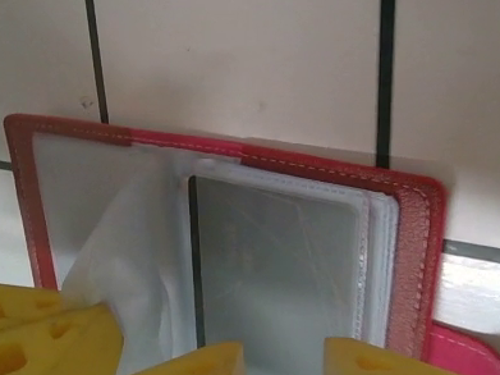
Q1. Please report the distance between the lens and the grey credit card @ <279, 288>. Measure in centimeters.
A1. 15.8

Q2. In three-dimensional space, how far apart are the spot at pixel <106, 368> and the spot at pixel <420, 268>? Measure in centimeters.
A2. 8.4

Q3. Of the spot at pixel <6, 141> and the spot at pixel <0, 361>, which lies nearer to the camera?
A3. spot at pixel <0, 361>

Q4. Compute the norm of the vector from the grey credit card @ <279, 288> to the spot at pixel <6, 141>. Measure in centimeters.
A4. 13.1

